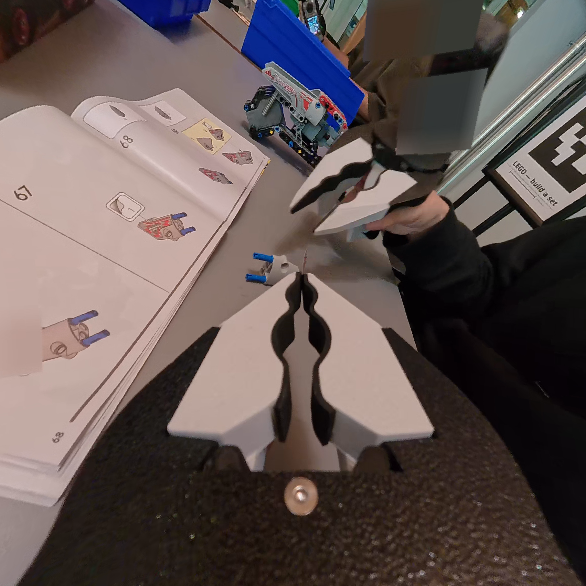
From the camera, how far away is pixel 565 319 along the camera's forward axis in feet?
0.92

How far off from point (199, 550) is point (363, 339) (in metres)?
0.07

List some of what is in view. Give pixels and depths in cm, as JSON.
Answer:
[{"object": "thin sticker", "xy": [306, 261], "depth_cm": 29.2}, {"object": "printed sign", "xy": [580, 147], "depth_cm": 62.2}, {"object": "worktop", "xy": [134, 68], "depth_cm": 31.4}, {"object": "instruction booklet", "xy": [91, 247], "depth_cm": 16.0}]

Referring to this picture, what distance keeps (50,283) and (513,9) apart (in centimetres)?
573.9

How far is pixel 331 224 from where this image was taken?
215 mm

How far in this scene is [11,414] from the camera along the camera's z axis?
105mm

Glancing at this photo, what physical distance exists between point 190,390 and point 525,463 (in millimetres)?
299

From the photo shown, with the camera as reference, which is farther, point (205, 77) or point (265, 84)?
point (265, 84)

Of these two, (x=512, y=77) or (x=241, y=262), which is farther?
(x=512, y=77)

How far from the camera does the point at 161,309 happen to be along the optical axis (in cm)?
16.5

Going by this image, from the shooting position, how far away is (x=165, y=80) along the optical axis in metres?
0.34

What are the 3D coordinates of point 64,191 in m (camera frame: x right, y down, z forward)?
(-0.130, -0.057, 0.166)

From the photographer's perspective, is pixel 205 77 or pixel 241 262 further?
pixel 205 77

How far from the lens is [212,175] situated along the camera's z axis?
10.01 inches

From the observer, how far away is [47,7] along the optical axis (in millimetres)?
245

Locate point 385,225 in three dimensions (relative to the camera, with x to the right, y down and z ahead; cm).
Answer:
(9.4, -6.6, 27.9)

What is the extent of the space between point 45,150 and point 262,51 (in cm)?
62.3

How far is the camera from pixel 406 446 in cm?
6.0
